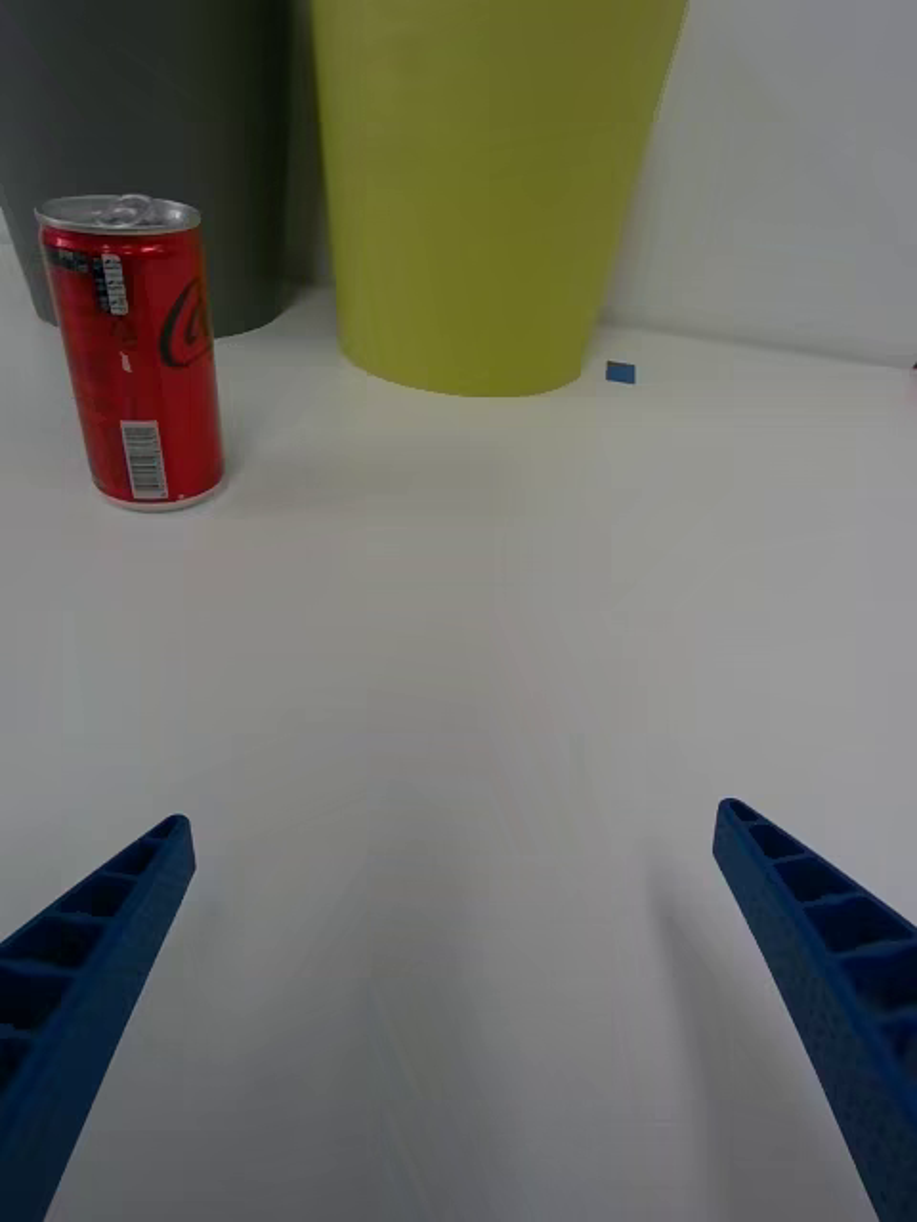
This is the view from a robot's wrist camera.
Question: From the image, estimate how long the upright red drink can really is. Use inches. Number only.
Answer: 4.4

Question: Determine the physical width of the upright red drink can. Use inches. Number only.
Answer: 2.0

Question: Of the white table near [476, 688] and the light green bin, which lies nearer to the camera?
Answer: white table

